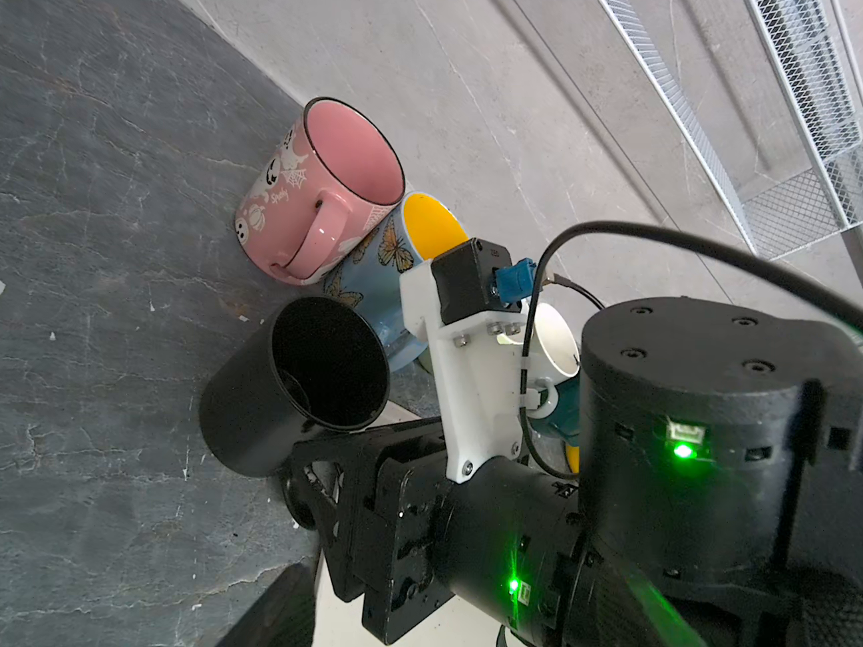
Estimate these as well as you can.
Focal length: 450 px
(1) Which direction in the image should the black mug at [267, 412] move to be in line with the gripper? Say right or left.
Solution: right
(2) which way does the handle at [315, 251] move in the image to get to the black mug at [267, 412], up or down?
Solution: down
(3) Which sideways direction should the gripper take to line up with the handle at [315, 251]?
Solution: left
